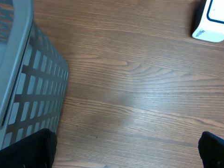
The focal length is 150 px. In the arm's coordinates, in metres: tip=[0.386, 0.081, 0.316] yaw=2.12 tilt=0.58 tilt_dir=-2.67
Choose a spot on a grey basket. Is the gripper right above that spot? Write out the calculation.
Grey basket: pixel (4, 70)
Where the gripper would land: (120, 110)
Gap right in the picture ≈ -0.107 m
Gap up in the picture ≈ 0.050 m
Picture right, in the arm's axes = (cos(yaw), sin(yaw)) = (cos(2.12), sin(2.12)) = (-0.522, 0.853)
Picture up, in the arm's axes = (-sin(yaw), cos(yaw)) = (-0.853, -0.522)
Move = gap right × picture right + gap up × picture up = -0.107 × (-0.522, 0.853) + 0.050 × (-0.853, -0.522) = (0.013, -0.117) m
Target = tip + move = (0.386, 0.081) + (0.013, -0.117) = (0.399, -0.036) m
Distance to move = √(0.013² + (-0.117)²) = 0.118 m
Lined up (within 0.02 m)? 0.118 ≥ 0.02, so no
